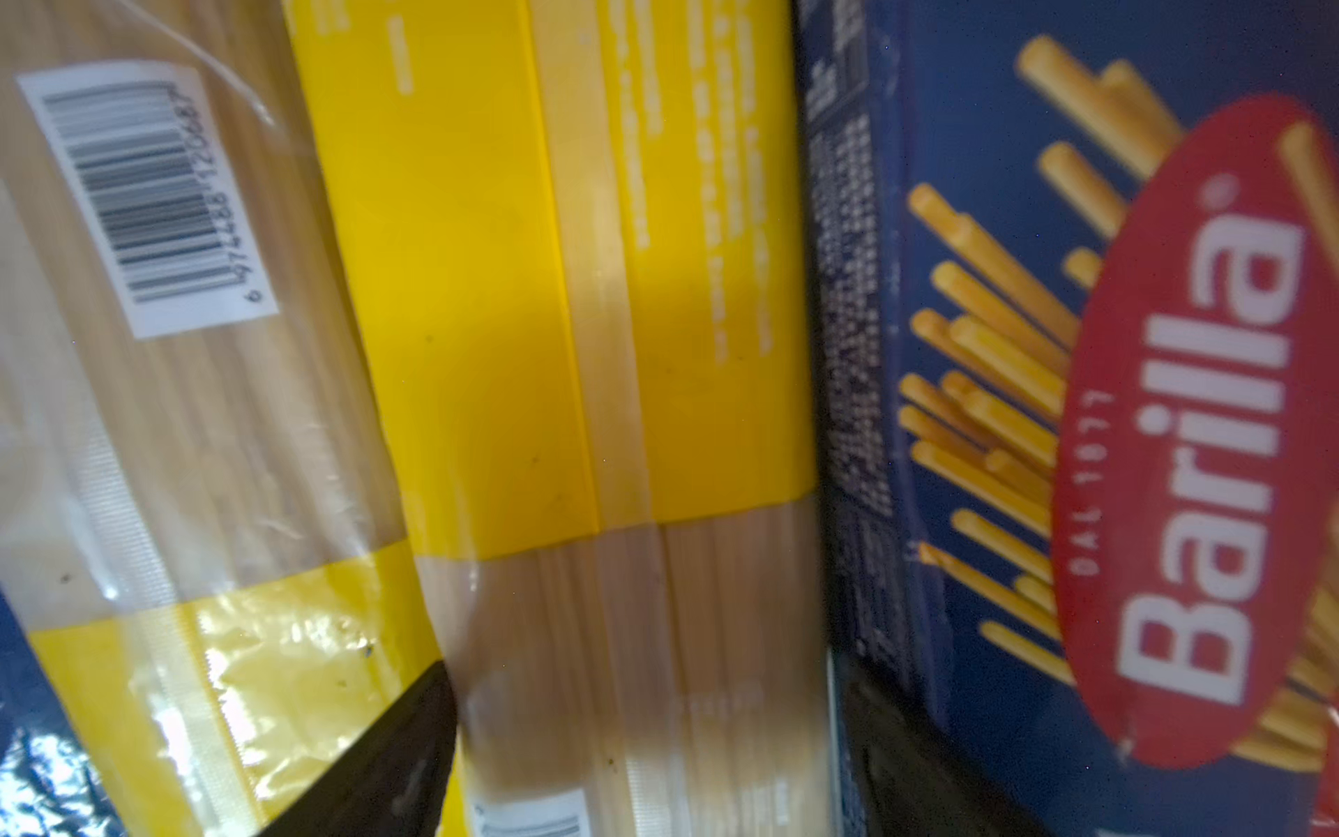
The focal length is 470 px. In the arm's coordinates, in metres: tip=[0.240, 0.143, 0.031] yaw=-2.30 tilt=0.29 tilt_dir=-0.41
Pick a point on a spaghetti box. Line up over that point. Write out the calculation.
Spaghetti box: at (978, 364)
Where the gripper would land: (637, 684)
Offset right in the image ~ 0.050 m
Offset up in the image ~ 0.062 m
Image right, in the arm's axes = (cos(yaw), sin(yaw)) = (cos(-2.30), sin(-2.30)) = (-0.666, -0.746)
Image up, in the arm's axes = (-sin(yaw), cos(yaw)) = (0.746, -0.666)
Move = offset right * image right + offset up * image up = 0.050 * (-0.666, -0.746) + 0.062 * (0.746, -0.666) = (0.013, -0.079) m
Target = tip + move = (0.240, 0.143) + (0.013, -0.079) = (0.253, 0.064) m
Length of the move = sqrt(0.013**2 + (-0.079)**2) = 0.080 m
Lined up to begin with (within 0.02 m)? 0.080 >= 0.02, so no
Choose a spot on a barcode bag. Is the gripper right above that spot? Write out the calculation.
Barcode bag: at (183, 364)
Where the gripper would land: (637, 684)
Offset right in the image ~ -0.079 m
Offset up in the image ~ 0.061 m
Image right, in the arm's axes = (cos(yaw), sin(yaw)) = (cos(-2.30), sin(-2.30)) = (-0.666, -0.746)
Image up, in the arm's axes = (-sin(yaw), cos(yaw)) = (0.746, -0.666)
Move = offset right * image right + offset up * image up = -0.079 * (-0.666, -0.746) + 0.061 * (0.746, -0.666) = (0.098, 0.018) m
Target = tip + move = (0.240, 0.143) + (0.098, 0.018) = (0.338, 0.161) m
Length of the move = sqrt(0.098**2 + 0.018**2) = 0.100 m
Lined up (within 0.02 m)? 0.100 >= 0.02, so no
